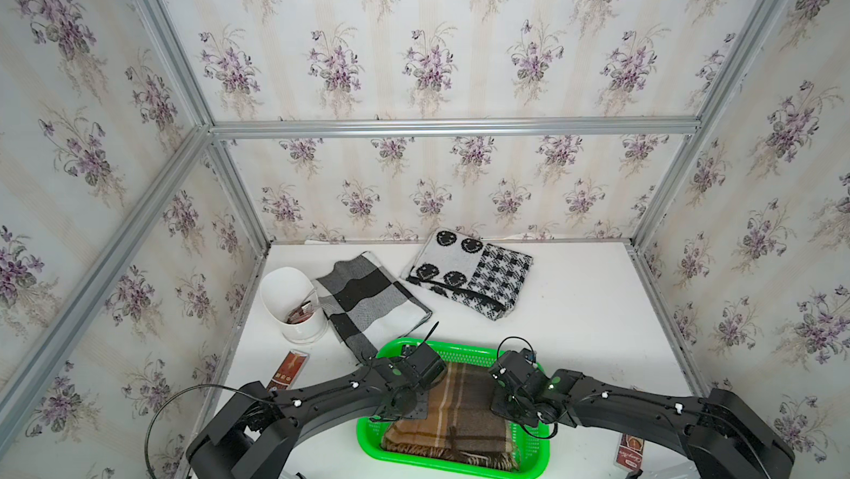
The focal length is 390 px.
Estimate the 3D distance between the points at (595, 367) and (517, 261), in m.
0.350
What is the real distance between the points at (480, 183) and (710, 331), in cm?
69.9
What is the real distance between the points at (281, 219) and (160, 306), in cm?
45.8
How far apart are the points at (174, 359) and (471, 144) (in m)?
0.868
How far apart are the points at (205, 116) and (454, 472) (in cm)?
95.1
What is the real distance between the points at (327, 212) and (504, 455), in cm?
82.5
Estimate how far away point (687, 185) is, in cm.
105.3
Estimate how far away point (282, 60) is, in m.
0.869
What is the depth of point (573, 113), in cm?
97.9
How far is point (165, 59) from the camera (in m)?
0.820
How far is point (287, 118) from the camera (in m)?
0.968
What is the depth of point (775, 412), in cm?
78.8
